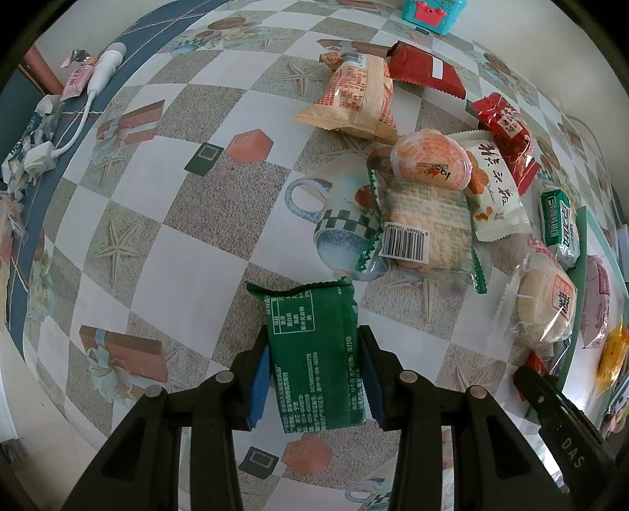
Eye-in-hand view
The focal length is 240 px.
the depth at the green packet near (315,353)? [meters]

around 0.102 meters

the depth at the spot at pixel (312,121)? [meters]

around 0.122 meters

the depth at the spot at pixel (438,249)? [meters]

around 0.117 meters

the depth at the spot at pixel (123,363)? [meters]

around 0.120 meters

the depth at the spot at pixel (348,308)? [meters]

around 0.107 meters

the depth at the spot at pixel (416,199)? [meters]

around 0.120 meters

